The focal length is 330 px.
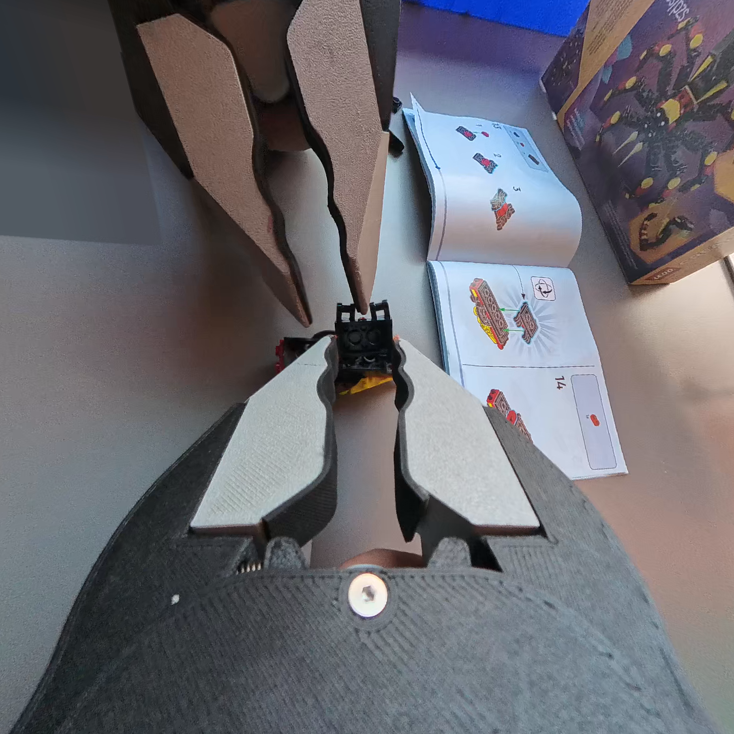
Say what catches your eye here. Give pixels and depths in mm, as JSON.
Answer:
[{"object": "table", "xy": [103, 361], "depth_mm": 147}]

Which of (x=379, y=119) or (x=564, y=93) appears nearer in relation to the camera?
(x=379, y=119)

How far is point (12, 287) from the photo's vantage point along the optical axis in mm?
148

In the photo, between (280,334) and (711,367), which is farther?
(711,367)

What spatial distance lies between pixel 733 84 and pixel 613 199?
7.1 cm

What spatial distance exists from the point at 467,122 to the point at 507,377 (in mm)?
193

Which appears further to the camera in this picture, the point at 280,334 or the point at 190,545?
the point at 280,334

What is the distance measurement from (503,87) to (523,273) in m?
0.18

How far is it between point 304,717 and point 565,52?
0.40 metres

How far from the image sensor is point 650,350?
21.9 centimetres

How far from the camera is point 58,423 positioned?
0.448 ft

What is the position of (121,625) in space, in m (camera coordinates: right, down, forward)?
(-0.037, 0.039, 0.049)

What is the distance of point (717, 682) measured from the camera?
0.530 ft

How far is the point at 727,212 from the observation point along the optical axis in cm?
17.8

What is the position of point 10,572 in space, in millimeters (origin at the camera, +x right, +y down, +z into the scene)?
(-131, 76, 119)

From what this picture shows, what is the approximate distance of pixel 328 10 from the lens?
10.2 centimetres

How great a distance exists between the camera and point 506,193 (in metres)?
0.20

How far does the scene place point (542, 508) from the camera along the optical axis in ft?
0.22
